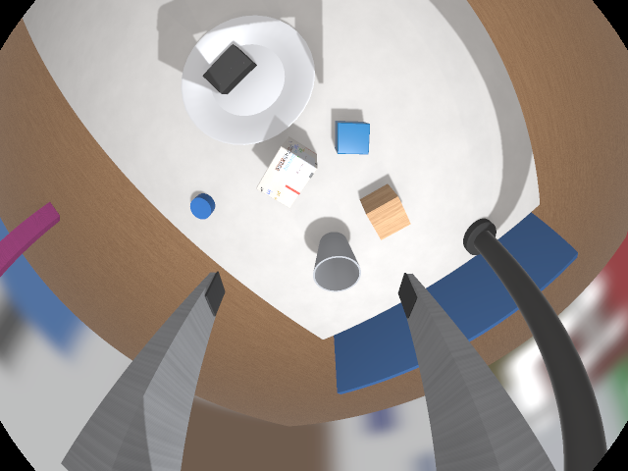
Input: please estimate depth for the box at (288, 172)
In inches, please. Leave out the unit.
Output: 10.7
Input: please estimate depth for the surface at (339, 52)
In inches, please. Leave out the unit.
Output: 10.3
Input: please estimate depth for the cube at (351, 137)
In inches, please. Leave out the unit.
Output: 11.5
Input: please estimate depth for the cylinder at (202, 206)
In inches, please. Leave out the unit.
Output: 14.8
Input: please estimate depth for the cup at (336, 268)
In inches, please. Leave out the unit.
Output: 16.8
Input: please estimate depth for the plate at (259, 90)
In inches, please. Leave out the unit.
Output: 11.4
